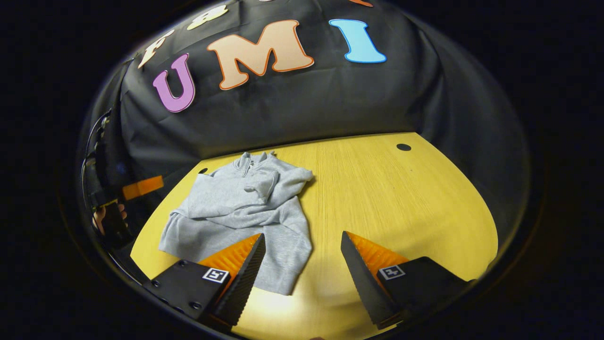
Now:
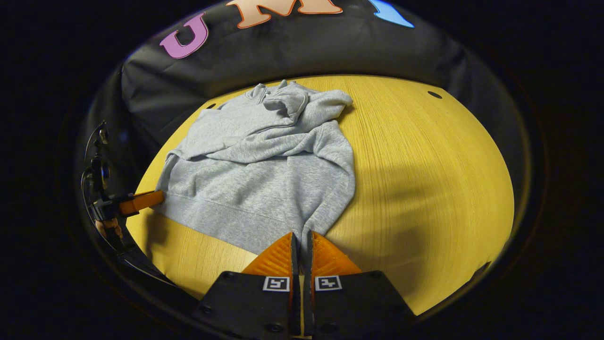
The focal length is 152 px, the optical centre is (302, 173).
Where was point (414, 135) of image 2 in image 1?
[362, 198]
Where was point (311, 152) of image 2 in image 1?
[279, 222]
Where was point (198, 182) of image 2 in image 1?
[202, 237]
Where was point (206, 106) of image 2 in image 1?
[200, 169]
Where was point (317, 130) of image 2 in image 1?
[280, 208]
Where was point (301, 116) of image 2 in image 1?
[270, 197]
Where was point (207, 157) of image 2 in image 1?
[207, 219]
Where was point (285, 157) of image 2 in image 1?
[261, 225]
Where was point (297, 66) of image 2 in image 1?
[275, 137]
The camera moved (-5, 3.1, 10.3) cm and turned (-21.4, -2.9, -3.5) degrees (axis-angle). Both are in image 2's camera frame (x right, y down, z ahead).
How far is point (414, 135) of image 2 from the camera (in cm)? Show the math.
Match in image 1: (362, 198)
Lens distortion: too large to triangulate
Depth by eye ≈ 20.9 cm
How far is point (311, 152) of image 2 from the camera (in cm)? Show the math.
Match in image 1: (279, 222)
Lens distortion: too large to triangulate
Depth by eye ≈ 20.9 cm
